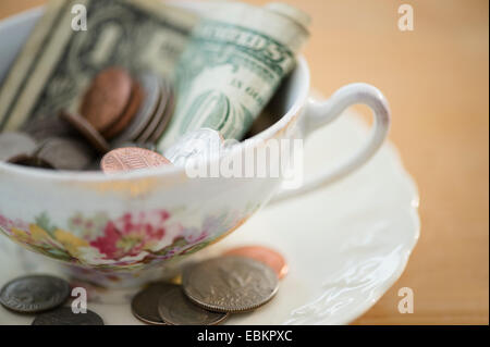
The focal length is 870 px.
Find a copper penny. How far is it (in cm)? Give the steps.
Location: (131, 160)
Opposite edges: (100, 162), (169, 161)
Size in the image = √((169 − 100)² + (162 − 161)²) = 69 px
True size ≈ 1.7 cm
Distance from the camera = focal length × true size ÷ size in the image = 870 × 1.7 ÷ 69 = 21.4 cm
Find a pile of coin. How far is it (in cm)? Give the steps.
Location: (213, 289)
Opposite edges: (134, 314), (285, 265)
Size in the image = √((285 − 134)² + (314 − 265)²) = 159 px
True size ≈ 4.2 cm
Distance from the camera = focal length × true size ÷ size in the image = 870 × 4.2 ÷ 159 = 23.0 cm
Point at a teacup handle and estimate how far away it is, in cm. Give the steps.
Location: (331, 114)
Opposite edges: (276, 201), (374, 87)
Size in the image = √((374 − 276)² + (201 − 87)²) = 150 px
True size ≈ 4.1 cm
Distance from the camera = focal length × true size ÷ size in the image = 870 × 4.1 ÷ 150 = 23.8 cm
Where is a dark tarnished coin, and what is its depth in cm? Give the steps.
Location: (230, 284)
Opposite edges: (182, 282), (278, 284)
Size in the image = √((278 − 182)² + (284 − 282)²) = 96 px
True size ≈ 2.6 cm
Distance from the camera = focal length × true size ÷ size in the image = 870 × 2.6 ÷ 96 = 23.6 cm
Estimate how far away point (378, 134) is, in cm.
24.2
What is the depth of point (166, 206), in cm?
20.3
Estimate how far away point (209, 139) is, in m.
0.217
